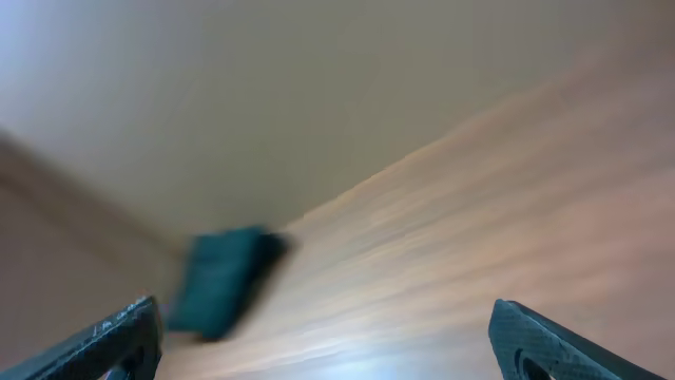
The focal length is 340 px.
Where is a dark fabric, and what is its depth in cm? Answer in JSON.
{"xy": [233, 259], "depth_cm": 67.1}
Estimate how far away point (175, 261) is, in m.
1.046
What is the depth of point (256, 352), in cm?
50.2
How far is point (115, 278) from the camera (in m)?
0.932
